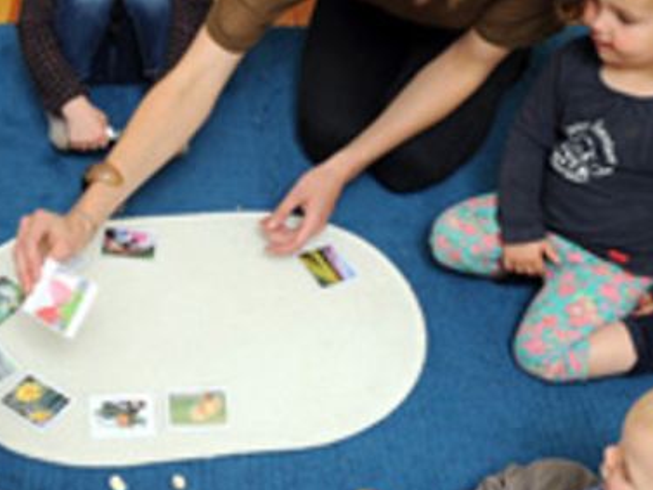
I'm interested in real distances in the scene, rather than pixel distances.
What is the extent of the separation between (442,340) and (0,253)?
94 cm

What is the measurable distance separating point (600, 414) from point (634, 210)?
0.40 metres

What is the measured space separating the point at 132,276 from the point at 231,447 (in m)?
0.46

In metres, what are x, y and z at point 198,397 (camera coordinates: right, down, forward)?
(-0.25, 0.29, 2.41)

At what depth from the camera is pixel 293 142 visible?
3036 mm

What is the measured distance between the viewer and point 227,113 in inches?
122

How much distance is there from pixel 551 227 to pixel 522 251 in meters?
0.09

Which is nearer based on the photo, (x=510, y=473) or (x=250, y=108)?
(x=510, y=473)

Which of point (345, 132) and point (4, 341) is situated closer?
point (4, 341)

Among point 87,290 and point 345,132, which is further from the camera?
point 345,132

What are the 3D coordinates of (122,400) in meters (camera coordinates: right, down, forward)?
(-0.39, 0.30, 2.38)

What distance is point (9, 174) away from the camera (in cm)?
285

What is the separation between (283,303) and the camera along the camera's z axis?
2.60 m

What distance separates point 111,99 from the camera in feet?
10.2

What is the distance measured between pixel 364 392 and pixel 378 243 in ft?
1.44

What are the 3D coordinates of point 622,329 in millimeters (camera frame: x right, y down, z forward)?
(569, 163, 2560)

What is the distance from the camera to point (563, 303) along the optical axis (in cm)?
259

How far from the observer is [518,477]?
2290mm

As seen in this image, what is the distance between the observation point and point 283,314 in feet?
8.48

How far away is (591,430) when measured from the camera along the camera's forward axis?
2.53m

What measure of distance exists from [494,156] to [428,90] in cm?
41
